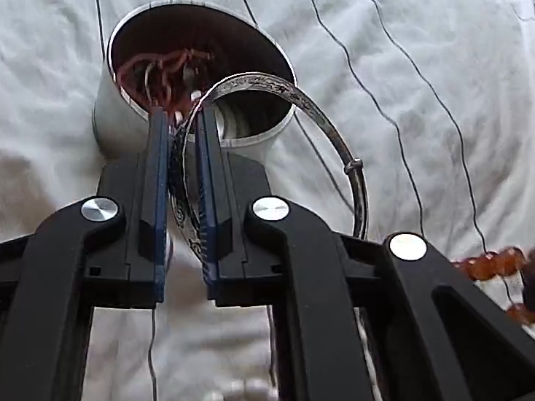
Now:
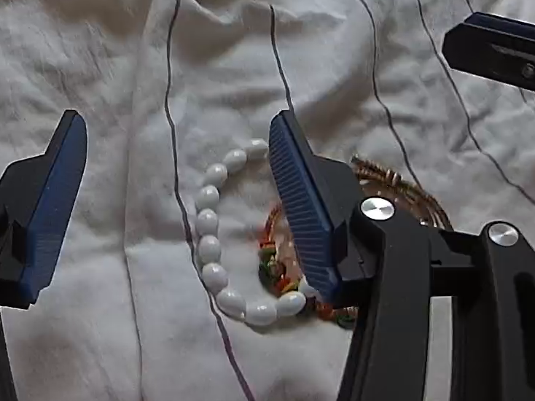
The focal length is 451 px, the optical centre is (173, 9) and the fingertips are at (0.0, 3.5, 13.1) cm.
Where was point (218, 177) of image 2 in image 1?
out of view
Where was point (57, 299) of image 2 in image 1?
out of view
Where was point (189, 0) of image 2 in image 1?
[180, 244]
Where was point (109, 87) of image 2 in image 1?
[96, 333]
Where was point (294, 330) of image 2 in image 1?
out of view
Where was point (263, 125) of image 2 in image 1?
[244, 366]
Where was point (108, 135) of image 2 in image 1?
[93, 378]
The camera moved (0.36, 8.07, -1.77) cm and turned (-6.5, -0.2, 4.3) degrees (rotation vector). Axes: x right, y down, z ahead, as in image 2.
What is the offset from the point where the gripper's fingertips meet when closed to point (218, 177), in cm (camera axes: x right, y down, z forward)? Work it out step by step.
Same point in image 1: out of view, so can't triangulate
Estimated depth: about 15.6 cm
Right of the camera: about 1.6 cm
Down from the camera: about 6.1 cm
From the fingertips = (right, down, depth) - fingertips = (1.6, 6.1, 15.6) - (0.0, 3.5, 13.1) = (1.6, 2.6, 2.5) cm
Between the fingers? no
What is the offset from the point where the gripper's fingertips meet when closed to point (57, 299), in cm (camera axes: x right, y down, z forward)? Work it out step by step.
Same point in image 1: out of view, so can't triangulate
Estimated depth: about 11.2 cm
Right of the camera: about -3.5 cm
Down from the camera: about 8.7 cm
From the fingertips = (right, down, depth) - fingertips = (-3.5, 8.7, 11.2) - (0.0, 3.5, 13.1) = (-3.5, 5.2, -1.9) cm
Between the fingers? no
